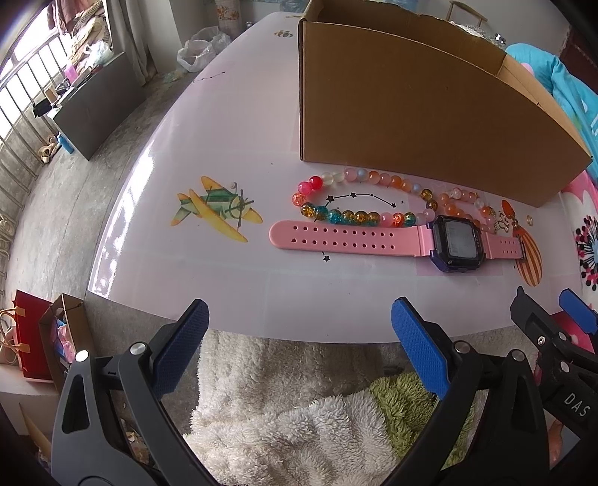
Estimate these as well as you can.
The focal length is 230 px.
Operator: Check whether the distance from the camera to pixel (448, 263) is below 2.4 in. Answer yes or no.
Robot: no
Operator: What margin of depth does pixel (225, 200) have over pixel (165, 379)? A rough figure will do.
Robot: 4 in
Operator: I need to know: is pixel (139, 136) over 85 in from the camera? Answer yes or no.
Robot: no
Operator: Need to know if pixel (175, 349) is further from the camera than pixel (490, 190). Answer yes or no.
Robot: no
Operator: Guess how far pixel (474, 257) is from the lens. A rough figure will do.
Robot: 5 in
